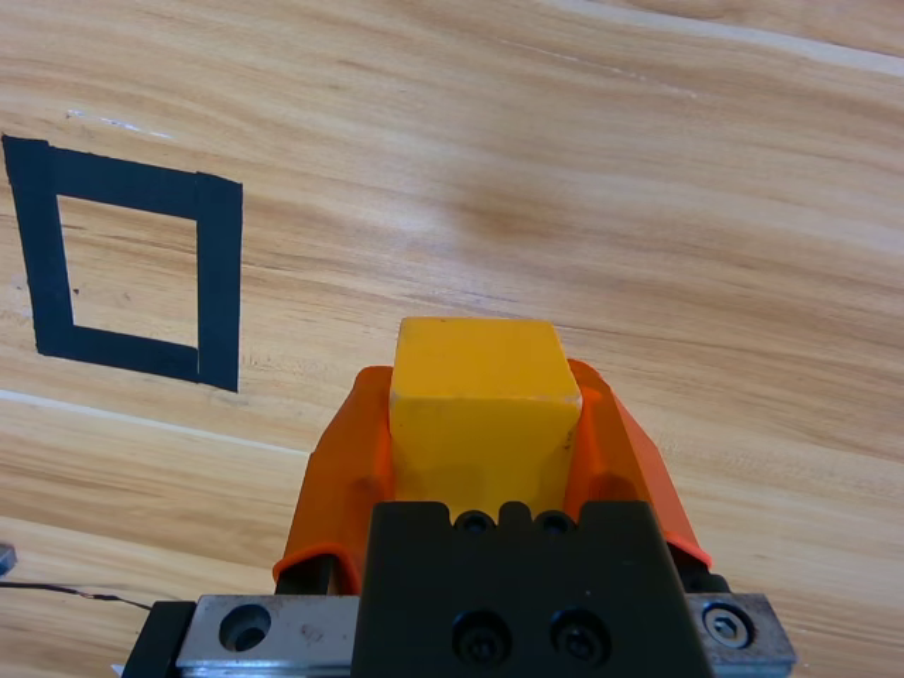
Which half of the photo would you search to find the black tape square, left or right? left
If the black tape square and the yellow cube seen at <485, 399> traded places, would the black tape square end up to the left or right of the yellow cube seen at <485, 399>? right
